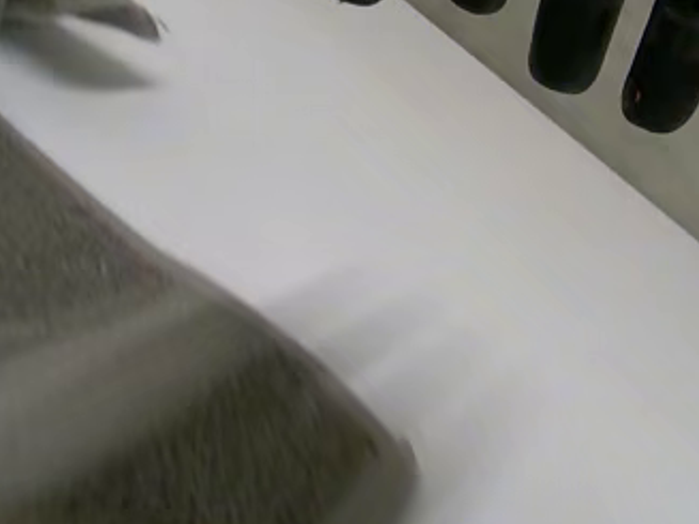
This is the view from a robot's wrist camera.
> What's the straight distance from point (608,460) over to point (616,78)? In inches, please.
13.3 inches
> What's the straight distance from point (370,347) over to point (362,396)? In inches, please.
1.1 inches
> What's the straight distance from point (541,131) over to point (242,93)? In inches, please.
10.2 inches
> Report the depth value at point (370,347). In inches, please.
13.0 inches
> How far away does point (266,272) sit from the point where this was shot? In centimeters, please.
33.2 centimeters
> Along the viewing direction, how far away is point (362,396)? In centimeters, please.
30.8 centimeters
